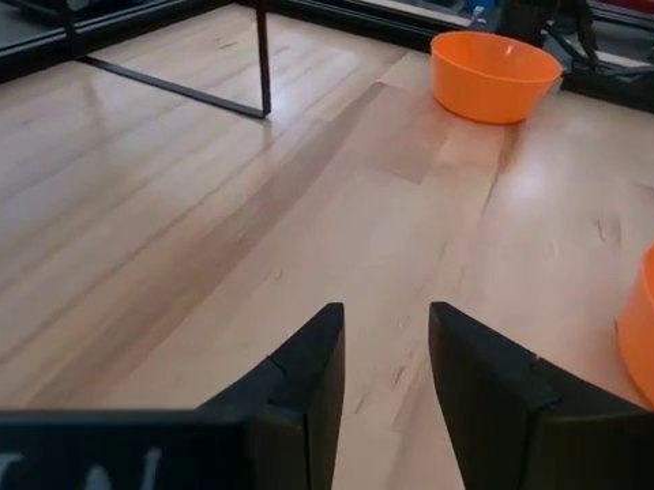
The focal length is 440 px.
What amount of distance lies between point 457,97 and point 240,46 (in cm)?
24.0

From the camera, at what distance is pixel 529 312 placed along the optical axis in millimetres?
234

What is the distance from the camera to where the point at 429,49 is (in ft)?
1.69

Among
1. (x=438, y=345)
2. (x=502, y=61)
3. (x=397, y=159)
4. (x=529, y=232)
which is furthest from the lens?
(x=502, y=61)

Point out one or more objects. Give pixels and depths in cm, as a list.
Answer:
- table (183, 233): 26.0 cm

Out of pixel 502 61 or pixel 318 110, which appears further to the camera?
pixel 502 61

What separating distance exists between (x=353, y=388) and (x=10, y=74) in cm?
39.0

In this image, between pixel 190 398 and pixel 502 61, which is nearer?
pixel 190 398

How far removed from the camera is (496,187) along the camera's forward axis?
32.0 cm

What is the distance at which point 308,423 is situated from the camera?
6.2 cm

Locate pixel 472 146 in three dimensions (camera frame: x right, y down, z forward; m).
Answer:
(0.121, -0.082, 0.362)

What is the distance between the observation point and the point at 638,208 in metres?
0.32

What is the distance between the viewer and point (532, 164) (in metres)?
0.35

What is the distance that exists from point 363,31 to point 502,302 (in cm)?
42.8

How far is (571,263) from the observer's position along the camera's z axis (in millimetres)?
266

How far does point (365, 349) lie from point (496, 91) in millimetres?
269

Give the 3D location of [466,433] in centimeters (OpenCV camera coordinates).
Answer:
(2.6, 3.5, 7.9)

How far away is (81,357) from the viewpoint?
0.20 metres
